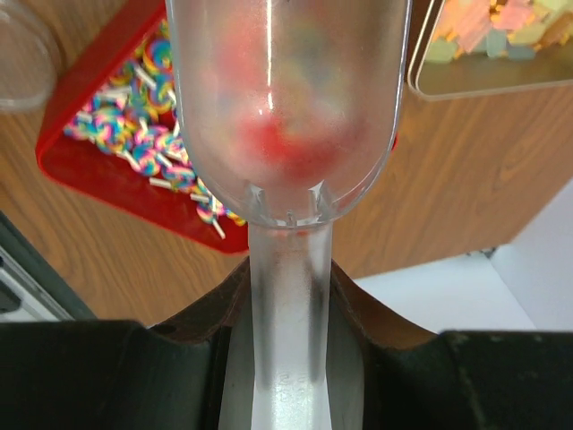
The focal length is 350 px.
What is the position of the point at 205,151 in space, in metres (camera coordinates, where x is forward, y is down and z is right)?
(0.097, -0.019, -0.024)

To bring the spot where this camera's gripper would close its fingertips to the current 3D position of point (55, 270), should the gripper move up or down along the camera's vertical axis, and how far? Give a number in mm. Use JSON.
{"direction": "down", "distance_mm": 35}

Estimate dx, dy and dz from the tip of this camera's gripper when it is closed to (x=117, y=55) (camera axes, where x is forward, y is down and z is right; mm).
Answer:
(25, -101, -87)

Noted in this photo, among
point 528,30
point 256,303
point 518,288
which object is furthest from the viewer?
point 518,288

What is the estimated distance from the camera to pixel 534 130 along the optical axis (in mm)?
404

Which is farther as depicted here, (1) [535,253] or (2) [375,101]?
(1) [535,253]

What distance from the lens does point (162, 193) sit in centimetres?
29.9

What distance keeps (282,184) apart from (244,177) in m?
0.011

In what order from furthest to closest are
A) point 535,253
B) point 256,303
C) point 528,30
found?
point 535,253 > point 528,30 > point 256,303

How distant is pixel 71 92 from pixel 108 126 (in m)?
0.042

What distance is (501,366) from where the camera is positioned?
0.032 metres

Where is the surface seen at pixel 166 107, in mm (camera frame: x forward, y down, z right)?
(243, -79, -89)

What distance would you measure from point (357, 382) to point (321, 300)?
0.049 metres

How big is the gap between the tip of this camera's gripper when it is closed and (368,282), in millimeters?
537

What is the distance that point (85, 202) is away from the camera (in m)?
0.309

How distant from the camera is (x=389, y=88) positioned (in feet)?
0.308

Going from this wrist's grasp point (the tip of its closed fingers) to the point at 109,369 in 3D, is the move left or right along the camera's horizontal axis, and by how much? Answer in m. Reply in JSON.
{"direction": "left", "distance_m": 0.016}

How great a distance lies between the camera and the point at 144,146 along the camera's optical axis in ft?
0.871

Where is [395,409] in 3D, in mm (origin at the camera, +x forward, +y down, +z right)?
(53, 28, 15)

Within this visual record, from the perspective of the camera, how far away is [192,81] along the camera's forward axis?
0.294 ft

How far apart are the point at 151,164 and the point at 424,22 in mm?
218

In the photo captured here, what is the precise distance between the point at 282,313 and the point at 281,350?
1.2 cm

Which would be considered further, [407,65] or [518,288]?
[518,288]

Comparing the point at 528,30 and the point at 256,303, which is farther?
the point at 528,30

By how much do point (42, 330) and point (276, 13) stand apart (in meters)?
0.075

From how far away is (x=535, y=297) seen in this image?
628 millimetres

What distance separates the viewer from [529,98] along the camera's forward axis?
36.1 cm
